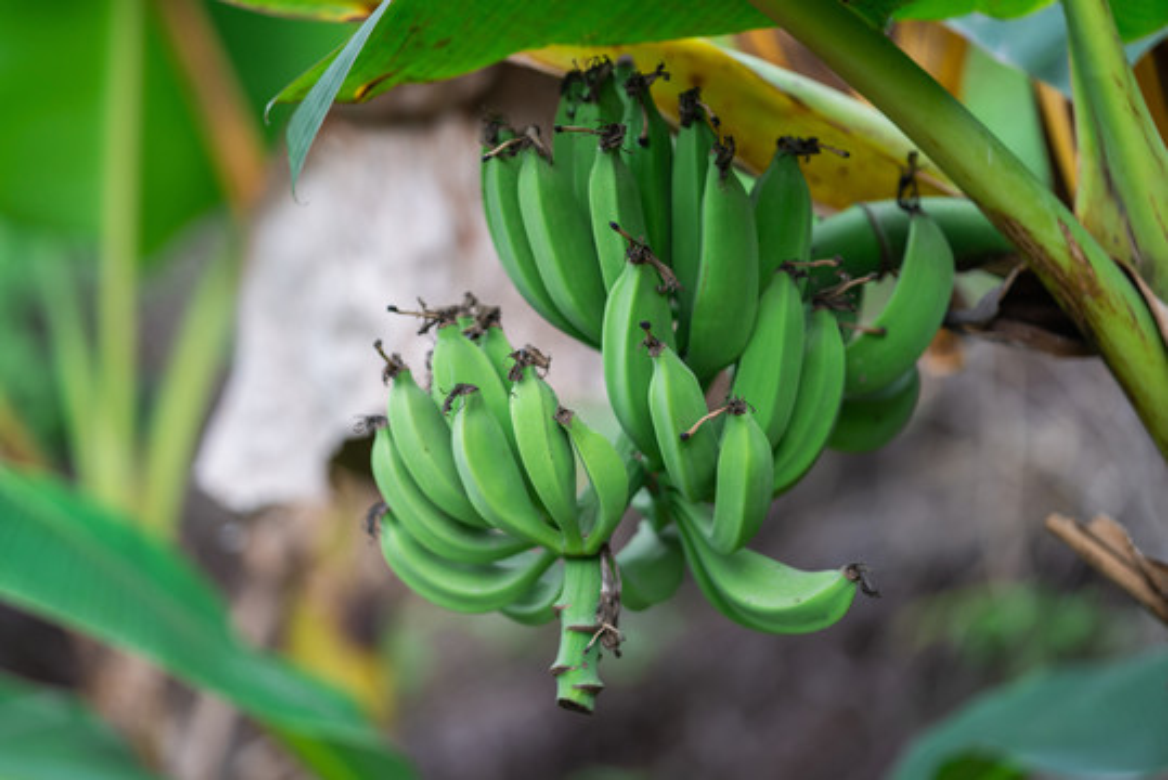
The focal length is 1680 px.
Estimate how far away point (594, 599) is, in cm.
87.6
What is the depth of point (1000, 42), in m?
1.22
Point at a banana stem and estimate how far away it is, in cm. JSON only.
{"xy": [579, 635], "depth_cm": 85.0}
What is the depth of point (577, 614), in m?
0.86
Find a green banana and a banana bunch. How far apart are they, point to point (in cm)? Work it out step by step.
Green banana: pixel (690, 200), depth ≈ 93.0 cm
Banana bunch: pixel (662, 354), depth ≈ 85.4 cm
Difference across the image ≈ 8.9 cm
Depth difference = 93.0 - 85.4 = 7.6 cm
Straight-line distance = √(difference across the image² + depth difference²) = √(8.9² + 7.6²) = 11.7 cm
